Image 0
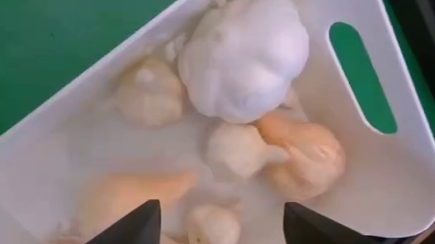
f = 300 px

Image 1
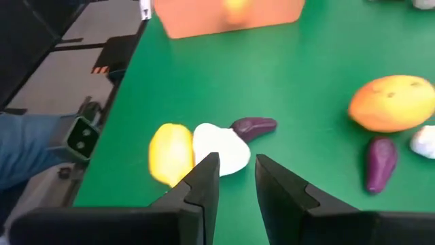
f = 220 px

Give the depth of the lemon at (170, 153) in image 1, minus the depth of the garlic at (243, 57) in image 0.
8.6 centimetres
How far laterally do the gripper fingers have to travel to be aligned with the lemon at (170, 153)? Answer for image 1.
5.7 centimetres to the left
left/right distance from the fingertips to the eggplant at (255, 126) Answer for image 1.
3.2 centimetres to the right
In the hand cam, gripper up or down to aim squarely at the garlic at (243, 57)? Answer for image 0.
Up
